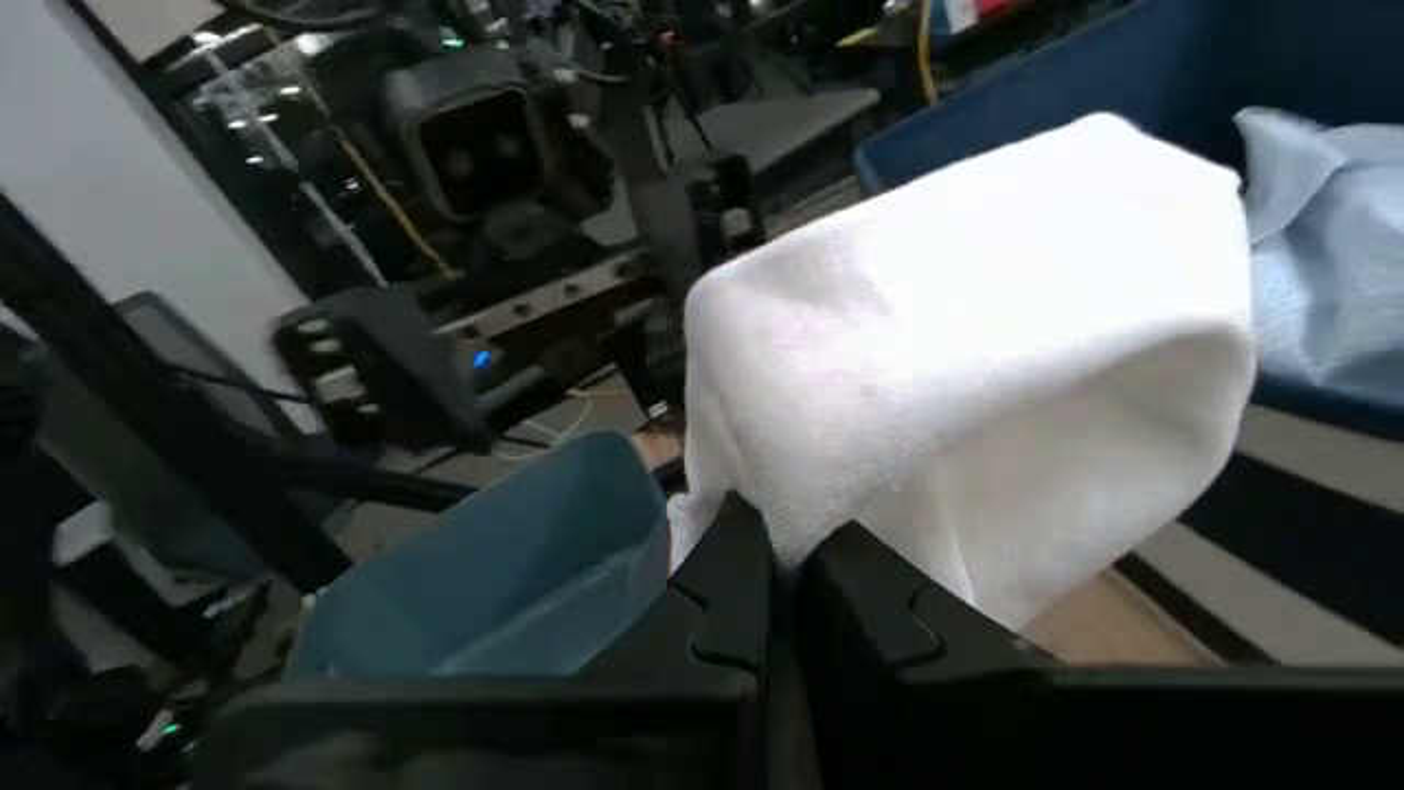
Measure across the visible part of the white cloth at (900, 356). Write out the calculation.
Physical size ≈ 8.1 cm
Endpoints: (686, 338), (1248, 387)
Size in pixels = √((1248 − 686)² + (387 − 338)²) = 564 px
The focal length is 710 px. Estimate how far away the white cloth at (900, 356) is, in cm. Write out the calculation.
Depth = focal length × physical size / size in pixels = 710 × 8.1 / 564 = 10.2 cm
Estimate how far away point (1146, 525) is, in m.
0.108
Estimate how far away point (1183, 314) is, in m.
0.093
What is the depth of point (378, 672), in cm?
53.0
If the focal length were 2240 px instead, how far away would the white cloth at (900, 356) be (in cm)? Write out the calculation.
Depth = focal length × physical size / size in pixels = 2240 × 8.1 / 564 = 32.2 cm
